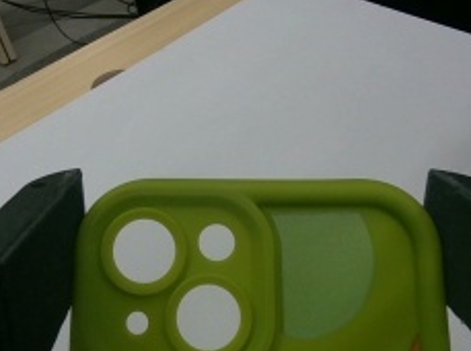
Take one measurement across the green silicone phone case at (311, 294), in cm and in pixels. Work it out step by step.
Physical span ≈ 6.7 cm
Edge pixels: (75, 294), (443, 294)
Span in pixels = 443 - 75 = 368 px
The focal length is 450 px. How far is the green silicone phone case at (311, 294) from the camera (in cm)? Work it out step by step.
Depth = focal length * physical span / span in pixels = 450 * 6.7 / 368 = 8.2 cm
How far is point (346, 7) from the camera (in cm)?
46.5
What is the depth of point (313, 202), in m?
0.084
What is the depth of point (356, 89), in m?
0.374
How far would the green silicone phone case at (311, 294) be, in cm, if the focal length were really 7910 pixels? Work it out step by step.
Depth = focal length * physical span / span in pixels = 7910 * 6.7 / 368 = 144.0 cm
